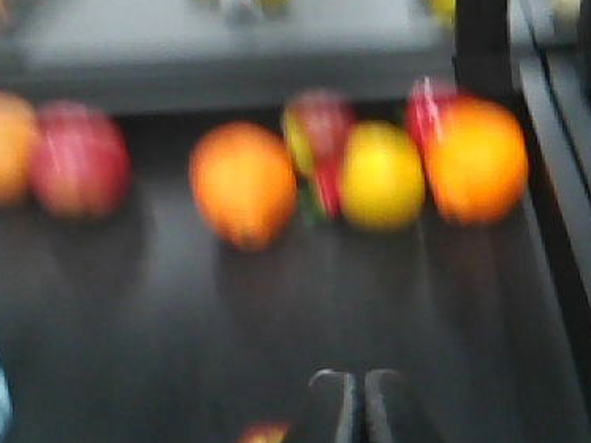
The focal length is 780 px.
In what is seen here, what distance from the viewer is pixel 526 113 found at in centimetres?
76.2

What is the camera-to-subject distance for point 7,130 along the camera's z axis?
2.653ft

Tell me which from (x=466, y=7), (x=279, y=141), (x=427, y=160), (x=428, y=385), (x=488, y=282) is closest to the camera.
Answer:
(x=428, y=385)

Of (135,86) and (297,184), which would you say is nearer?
(297,184)

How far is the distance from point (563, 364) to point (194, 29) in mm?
826

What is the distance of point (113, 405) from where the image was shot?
586mm

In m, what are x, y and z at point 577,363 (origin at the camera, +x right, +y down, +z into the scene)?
(0.202, 0.102, 0.551)

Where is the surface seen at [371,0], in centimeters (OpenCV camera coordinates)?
(11.8, -34.1, 121.7)

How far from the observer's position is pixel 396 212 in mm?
691

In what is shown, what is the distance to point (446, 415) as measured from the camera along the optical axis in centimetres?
53.6

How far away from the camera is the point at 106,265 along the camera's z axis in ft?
2.406

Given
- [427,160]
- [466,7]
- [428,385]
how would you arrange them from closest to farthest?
1. [428,385]
2. [427,160]
3. [466,7]

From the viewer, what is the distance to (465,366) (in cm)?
57.0

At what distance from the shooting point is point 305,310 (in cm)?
64.4

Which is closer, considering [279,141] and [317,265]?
[317,265]

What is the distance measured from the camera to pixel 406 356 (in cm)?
58.7

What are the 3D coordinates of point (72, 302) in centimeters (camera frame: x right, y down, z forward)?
(-18.9, 7.0, 69.3)

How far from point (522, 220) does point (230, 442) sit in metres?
0.335

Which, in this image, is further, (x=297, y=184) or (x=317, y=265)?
(x=297, y=184)

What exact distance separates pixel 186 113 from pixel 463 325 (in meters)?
0.405

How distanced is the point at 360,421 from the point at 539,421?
46.2 centimetres

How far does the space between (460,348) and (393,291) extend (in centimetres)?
8.6

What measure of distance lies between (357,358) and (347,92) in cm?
33.4
